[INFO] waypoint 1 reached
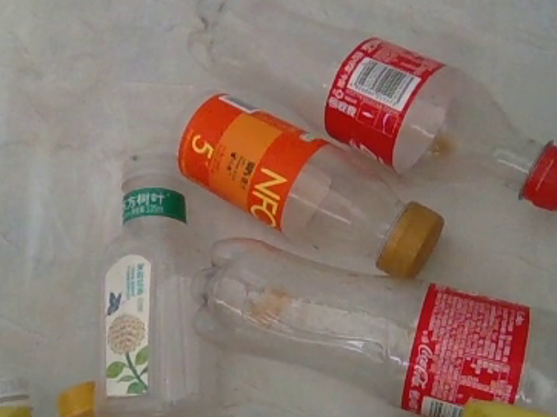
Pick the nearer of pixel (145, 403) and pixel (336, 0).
Pixel (145, 403), I think.
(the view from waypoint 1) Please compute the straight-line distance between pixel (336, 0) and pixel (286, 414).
The distance is about 273 millimetres.
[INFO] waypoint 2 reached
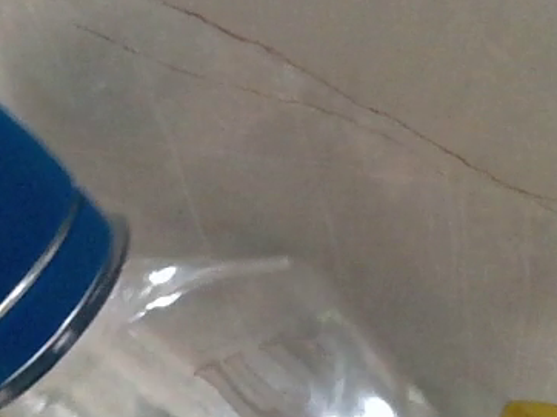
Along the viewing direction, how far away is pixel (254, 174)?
Roughly 92 millimetres from the viewpoint.
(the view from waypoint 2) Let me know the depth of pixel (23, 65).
I'd say 83 millimetres.
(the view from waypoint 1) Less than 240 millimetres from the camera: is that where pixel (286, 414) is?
nope
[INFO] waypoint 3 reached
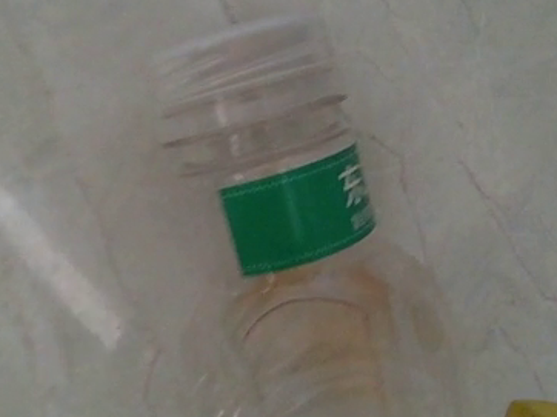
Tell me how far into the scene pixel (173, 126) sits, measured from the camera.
The camera is 123 millimetres from pixel (173, 126).
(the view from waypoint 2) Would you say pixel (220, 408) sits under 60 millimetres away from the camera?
nope
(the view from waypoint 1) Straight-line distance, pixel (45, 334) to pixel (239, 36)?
Best guess: 243 millimetres.
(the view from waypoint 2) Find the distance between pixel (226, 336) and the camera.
Depth: 116 millimetres.
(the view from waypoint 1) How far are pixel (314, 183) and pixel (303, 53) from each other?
Roughly 80 millimetres.
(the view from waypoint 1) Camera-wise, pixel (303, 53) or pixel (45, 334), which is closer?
The closer one is pixel (303, 53).
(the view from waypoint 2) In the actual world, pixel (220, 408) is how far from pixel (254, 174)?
63 millimetres or so.
